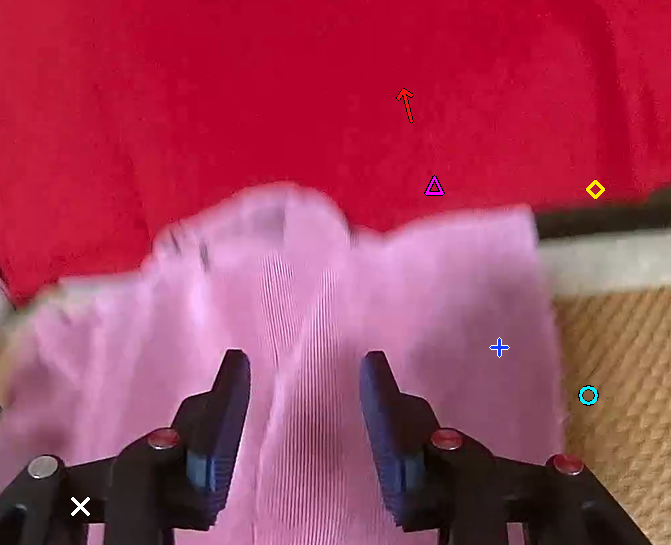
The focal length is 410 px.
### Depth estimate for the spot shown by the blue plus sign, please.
0.175 m

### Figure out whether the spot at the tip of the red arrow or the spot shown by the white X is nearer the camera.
the spot shown by the white X

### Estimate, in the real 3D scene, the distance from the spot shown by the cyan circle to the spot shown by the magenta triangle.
0.176 m

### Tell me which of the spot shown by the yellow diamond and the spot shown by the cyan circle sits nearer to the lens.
the spot shown by the cyan circle

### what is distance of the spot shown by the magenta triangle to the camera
0.284 m

